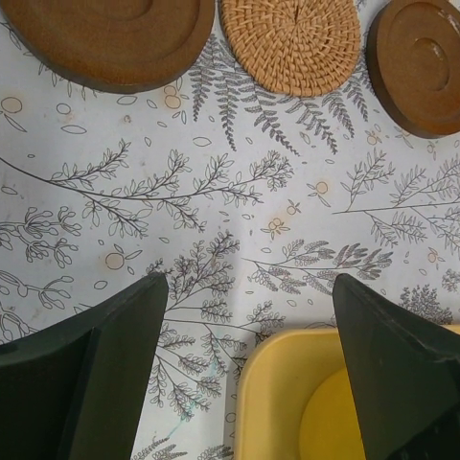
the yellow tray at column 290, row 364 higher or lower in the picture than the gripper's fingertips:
Lower
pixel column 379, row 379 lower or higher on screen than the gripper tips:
Lower
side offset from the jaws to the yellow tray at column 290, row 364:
Right: 24 millimeters
